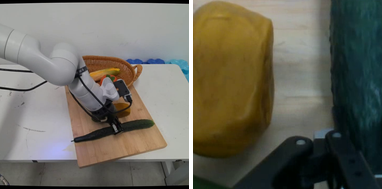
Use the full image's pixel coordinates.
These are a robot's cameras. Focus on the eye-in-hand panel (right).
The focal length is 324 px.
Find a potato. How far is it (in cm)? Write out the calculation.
Position in the image: (221, 79)
Edges: (216, 157), (231, 3)
Size in pixels = sqrt((231 - 216)^2 + (157 - 3)^2) = 155 px
Real size ≈ 9.2 cm
Distance from the camera = focal length * real size / size in pixels = 324 * 9.2 / 155 = 19.2 cm
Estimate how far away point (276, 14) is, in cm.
23.6
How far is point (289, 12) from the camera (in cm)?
23.7
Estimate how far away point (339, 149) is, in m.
0.131
